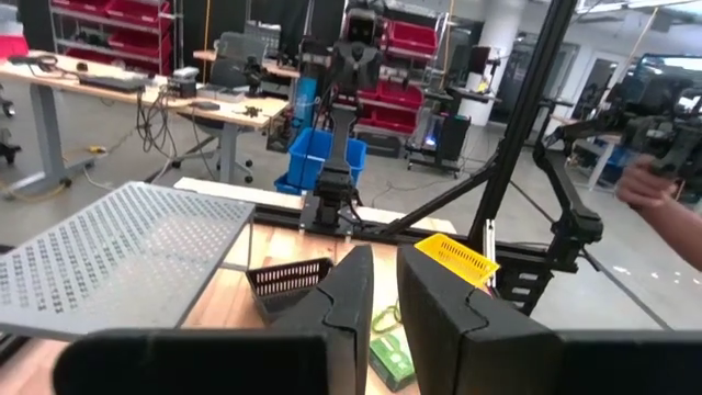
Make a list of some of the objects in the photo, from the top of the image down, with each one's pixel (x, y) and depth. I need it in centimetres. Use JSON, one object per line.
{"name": "metal shelving rack", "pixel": [66, 23], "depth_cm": 337.3}
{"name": "red plastic bin", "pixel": [131, 42], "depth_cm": 344.4}
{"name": "office chair", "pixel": [233, 49], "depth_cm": 242.5}
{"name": "red plastic bin", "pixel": [78, 53], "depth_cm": 341.2}
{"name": "wooden desk", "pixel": [205, 55], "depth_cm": 318.2}
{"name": "black computer keyboard", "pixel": [111, 83], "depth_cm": 169.6}
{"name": "wooden desk", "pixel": [42, 83], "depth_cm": 162.8}
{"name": "red plastic bin", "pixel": [405, 122], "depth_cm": 363.1}
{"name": "perforated metal sheet", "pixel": [140, 255], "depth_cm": 42.6}
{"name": "black plastic basket", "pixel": [278, 289], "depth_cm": 60.7}
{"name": "wooden desk", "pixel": [227, 302], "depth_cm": 56.8}
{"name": "green box", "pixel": [391, 359], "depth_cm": 51.7}

